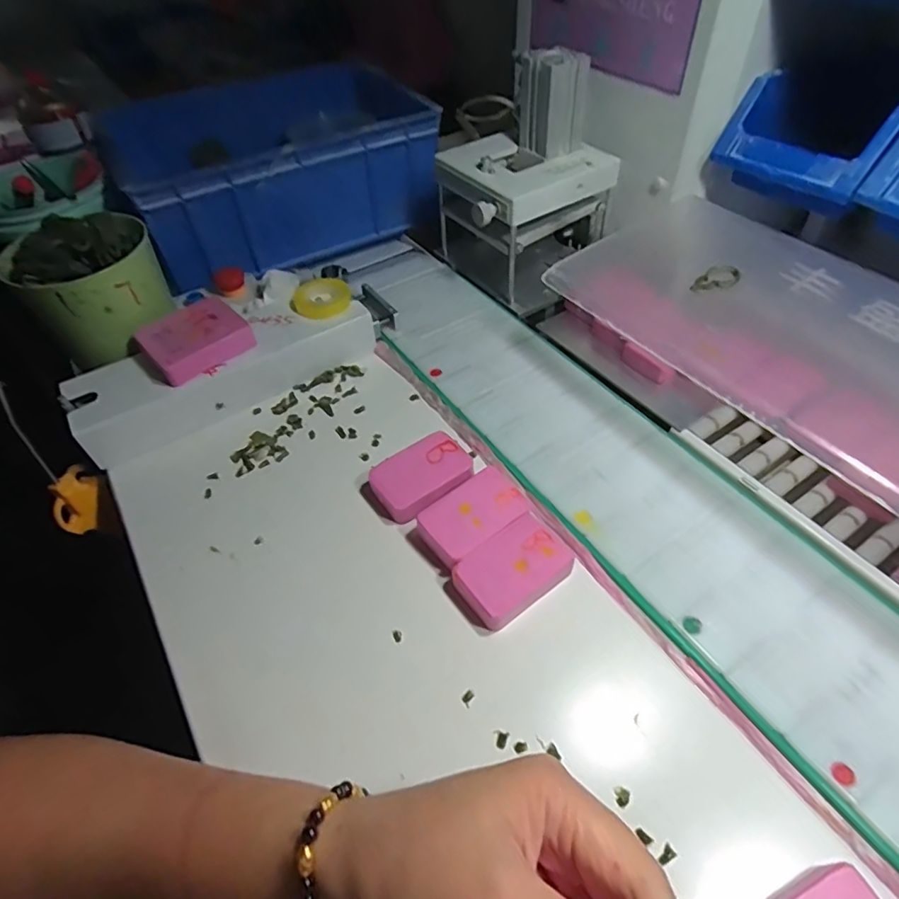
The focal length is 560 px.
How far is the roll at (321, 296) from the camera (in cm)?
51.6
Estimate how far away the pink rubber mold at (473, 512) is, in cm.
38.9
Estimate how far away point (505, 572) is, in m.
0.353
